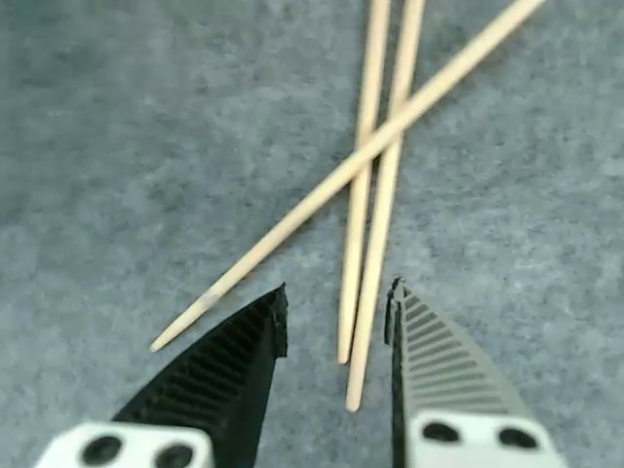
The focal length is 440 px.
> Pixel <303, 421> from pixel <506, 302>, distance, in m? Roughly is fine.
Just about 0.09 m.
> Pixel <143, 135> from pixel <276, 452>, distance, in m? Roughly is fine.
Just about 0.14 m.
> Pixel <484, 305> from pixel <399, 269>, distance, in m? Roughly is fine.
Just about 0.03 m.
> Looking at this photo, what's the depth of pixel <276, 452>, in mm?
Depth: 190 mm.
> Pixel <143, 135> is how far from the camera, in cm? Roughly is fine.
About 17 cm.
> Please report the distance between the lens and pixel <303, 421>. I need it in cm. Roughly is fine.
It's roughly 18 cm from the lens.
